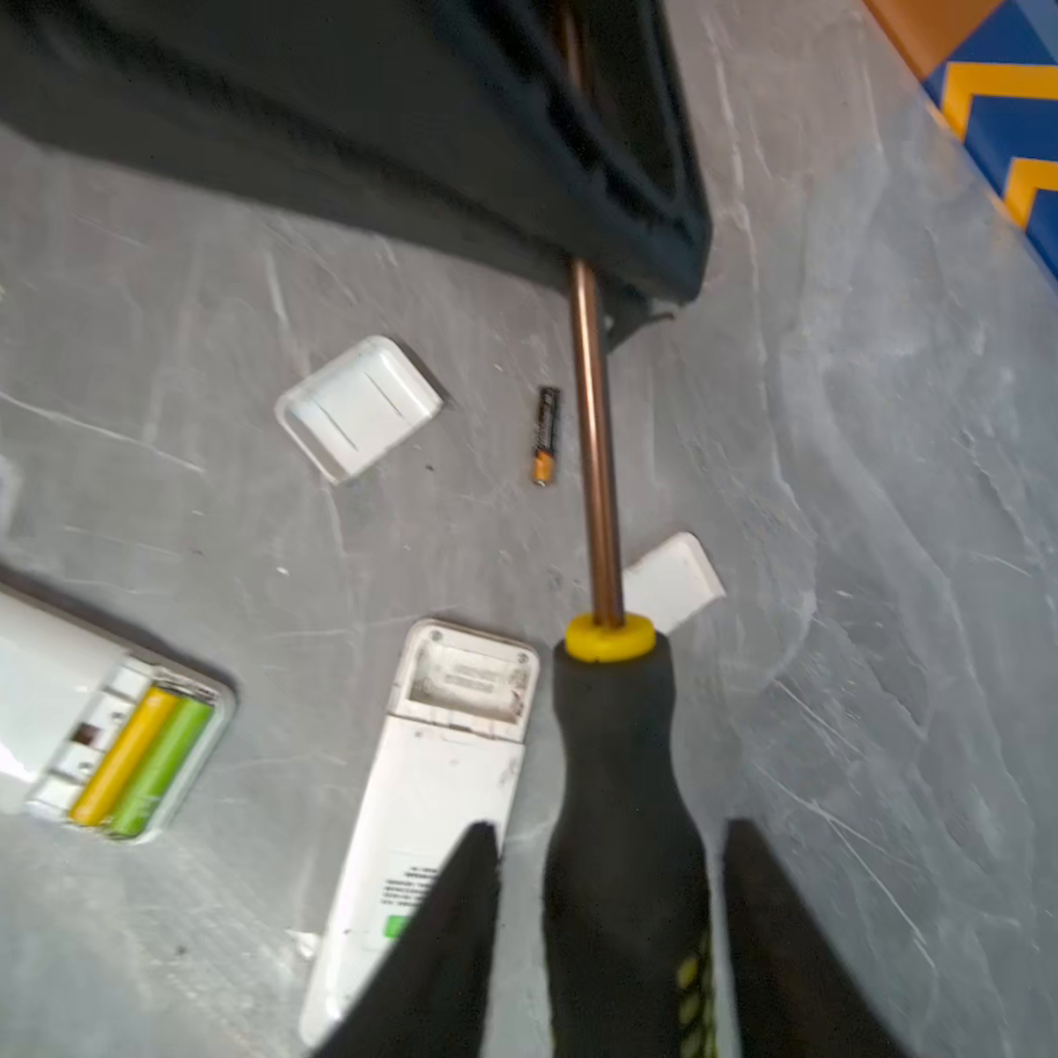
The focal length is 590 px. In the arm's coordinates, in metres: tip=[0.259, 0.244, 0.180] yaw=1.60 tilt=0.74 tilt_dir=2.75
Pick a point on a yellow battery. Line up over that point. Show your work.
Yellow battery: at (127, 756)
Going straight down, the gripper lands at: (603, 851)
Gap right in the image ≈ -0.110 m
Gap up in the image ≈ -0.004 m
Image right, in the arm's axes = (cos(yaw), sin(yaw)) = (cos(1.60), sin(1.60)) = (-0.029, 1.000)
Image up, in the arm's axes = (-sin(yaw), cos(yaw)) = (-1.000, -0.029)
Move = gap right × image right + gap up × image up = -0.110 × (-0.029, 1.000) + (-0.004) × (-1.000, -0.029) = (0.007, -0.110) m
Target = tip + move = (0.259, 0.244) + (0.007, -0.110) = (0.266, 0.134) m
Distance to move = √(0.007² + (-0.110)²) = 0.110 m
Lined up before the move (within 0.02 m)? 0.110 ≥ 0.02, so no
